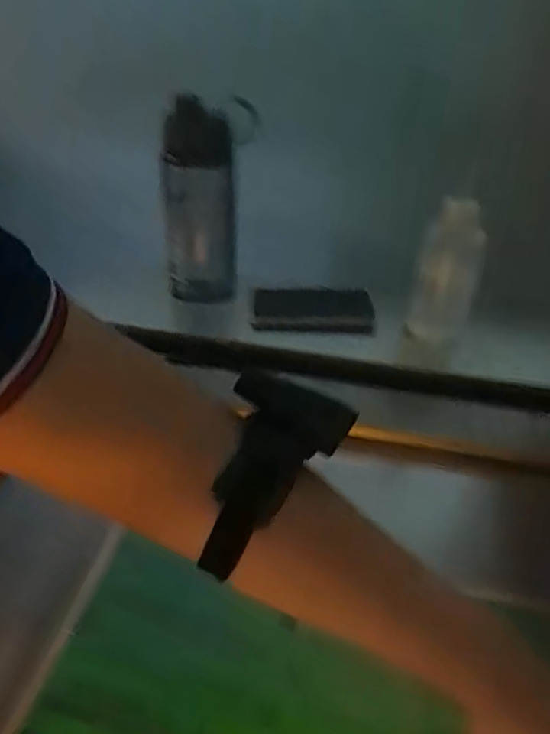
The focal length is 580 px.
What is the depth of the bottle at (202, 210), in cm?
70.1
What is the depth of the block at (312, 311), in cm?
74.5
